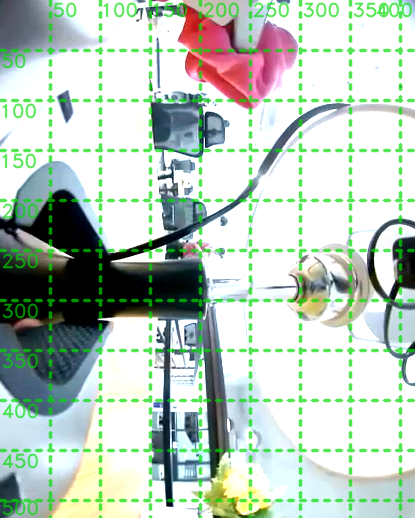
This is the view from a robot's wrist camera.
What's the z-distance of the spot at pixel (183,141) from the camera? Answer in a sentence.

The camera sees the spot at pixel (183,141) at a depth of 123 cm.

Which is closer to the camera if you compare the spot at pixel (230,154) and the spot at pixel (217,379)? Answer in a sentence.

Out of the spot at pixel (230,154) and the spot at pixel (217,379), closest to the camera is the spot at pixel (217,379).

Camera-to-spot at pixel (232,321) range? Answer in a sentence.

The image puts the spot at pixel (232,321) at a depth of 509 cm.

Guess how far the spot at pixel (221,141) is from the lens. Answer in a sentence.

In camera coordinates, the spot at pixel (221,141) has a depth of 130 cm.

